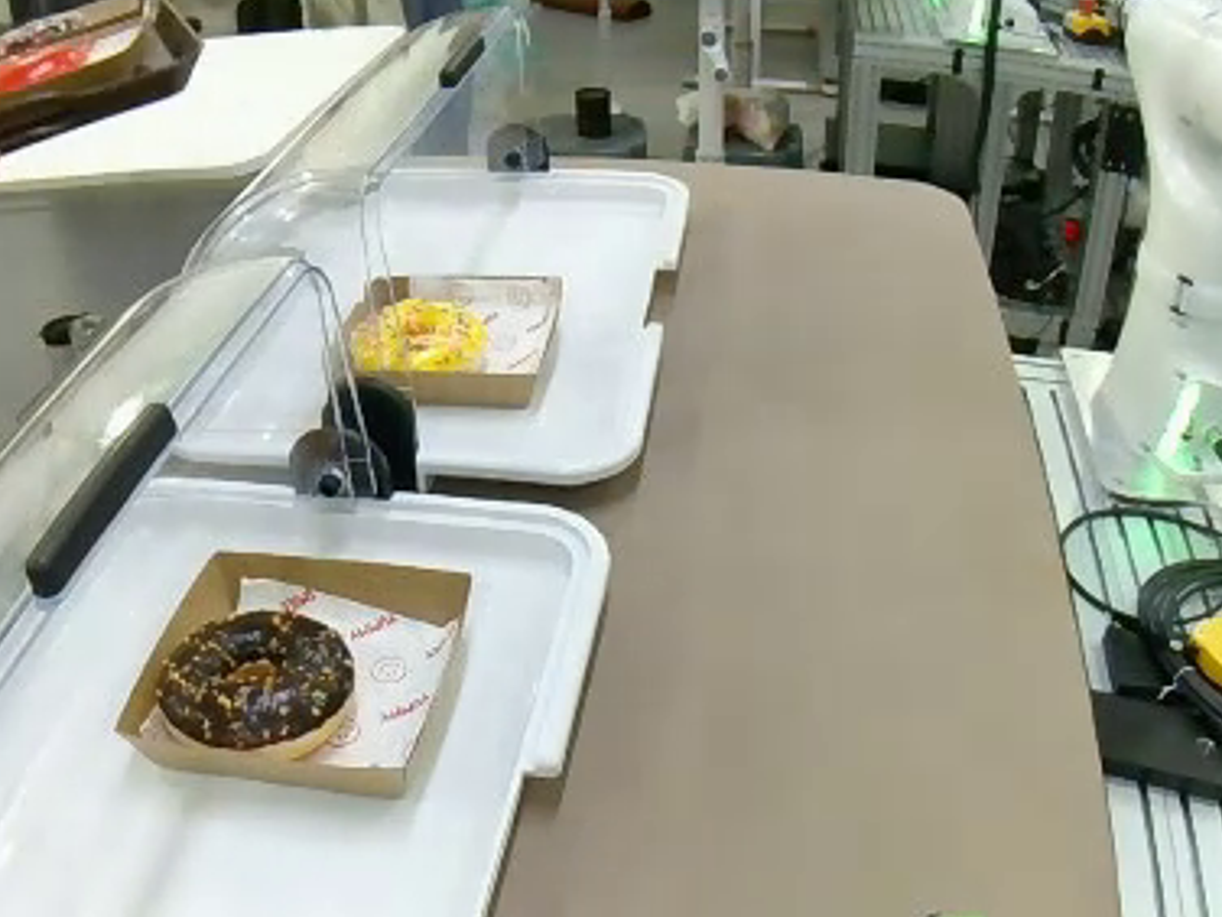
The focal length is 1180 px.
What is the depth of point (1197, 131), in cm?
75.5
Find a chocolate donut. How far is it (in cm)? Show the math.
Location: (268, 677)
Edge pixels: (165, 669), (348, 692)
Size in pixels = √((348 − 165)² + (692 − 669)²) = 184 px
Actual size ≈ 8.8 cm
Distance = focal length × actual size / size in pixels = 1180 × 8.8 / 184 = 56.4 cm
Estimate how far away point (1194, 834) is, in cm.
64.4
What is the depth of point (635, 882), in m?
0.485
